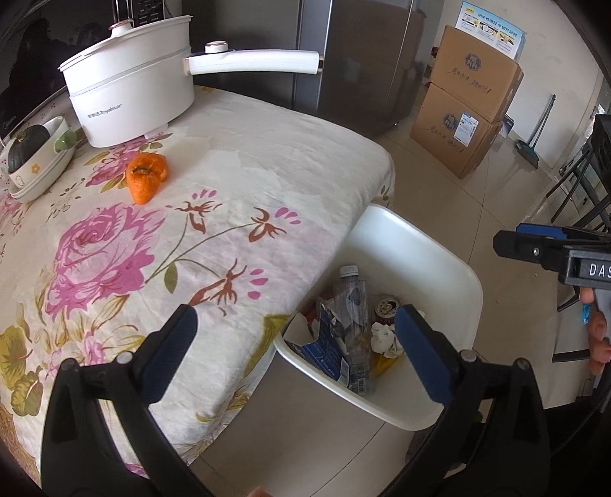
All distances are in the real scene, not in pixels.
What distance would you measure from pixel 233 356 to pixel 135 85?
1.100ft

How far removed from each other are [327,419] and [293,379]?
11.0cm

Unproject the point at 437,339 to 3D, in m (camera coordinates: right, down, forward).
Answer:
(0.056, 0.039, 0.075)

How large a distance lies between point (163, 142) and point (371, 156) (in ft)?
0.945

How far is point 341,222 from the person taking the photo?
0.213 metres

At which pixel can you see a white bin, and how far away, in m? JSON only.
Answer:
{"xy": [439, 250], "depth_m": 0.268}

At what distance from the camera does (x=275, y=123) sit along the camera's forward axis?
308 mm

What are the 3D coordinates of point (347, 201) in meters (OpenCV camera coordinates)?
(0.052, -0.039, 0.227)

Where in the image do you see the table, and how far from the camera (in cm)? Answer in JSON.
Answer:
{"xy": [229, 161], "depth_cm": 25.3}

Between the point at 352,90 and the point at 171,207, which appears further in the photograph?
the point at 352,90

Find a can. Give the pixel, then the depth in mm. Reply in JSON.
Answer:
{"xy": [387, 306], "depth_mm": 377}

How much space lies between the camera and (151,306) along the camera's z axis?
15.4 centimetres

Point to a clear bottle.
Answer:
[351,298]

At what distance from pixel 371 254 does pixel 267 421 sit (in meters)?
0.363

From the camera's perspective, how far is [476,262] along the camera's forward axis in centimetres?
58.1

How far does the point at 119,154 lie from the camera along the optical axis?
0.262 metres

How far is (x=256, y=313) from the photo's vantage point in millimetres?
159

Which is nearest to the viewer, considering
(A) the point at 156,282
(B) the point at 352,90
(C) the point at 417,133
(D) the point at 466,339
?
(A) the point at 156,282

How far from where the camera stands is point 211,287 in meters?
0.169

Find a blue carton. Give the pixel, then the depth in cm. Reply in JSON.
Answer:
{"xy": [330, 354], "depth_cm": 28.6}

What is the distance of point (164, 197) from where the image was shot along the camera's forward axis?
0.716 ft

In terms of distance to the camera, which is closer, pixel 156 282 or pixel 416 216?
pixel 156 282

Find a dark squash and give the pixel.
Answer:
(27, 144)
